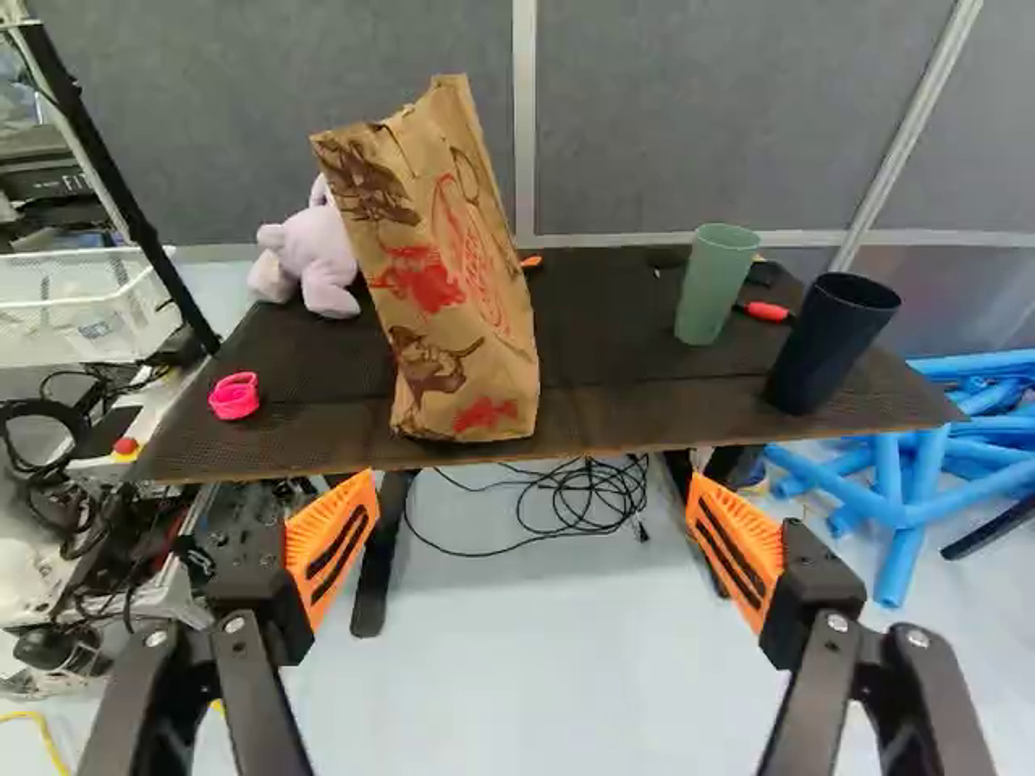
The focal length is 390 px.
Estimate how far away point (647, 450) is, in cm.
49.8
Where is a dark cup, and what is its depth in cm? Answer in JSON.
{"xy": [832, 341], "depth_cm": 45.4}
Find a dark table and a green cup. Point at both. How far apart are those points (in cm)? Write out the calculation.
Dark table: at (607, 380), depth: about 57.0 cm
Green cup: at (715, 283), depth: about 55.6 cm
Gap in the image plane: about 20.8 cm
Depth gap = 57.0 - 55.6 = 1.4 cm
Distance = sqrt(gap in the image plane^2 + depth gap^2) = sqrt(20.8^2 + 1.4^2) = 20.8 cm
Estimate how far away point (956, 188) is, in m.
1.026
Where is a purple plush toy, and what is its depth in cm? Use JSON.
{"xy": [314, 254], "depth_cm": 63.4}
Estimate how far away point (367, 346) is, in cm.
63.1
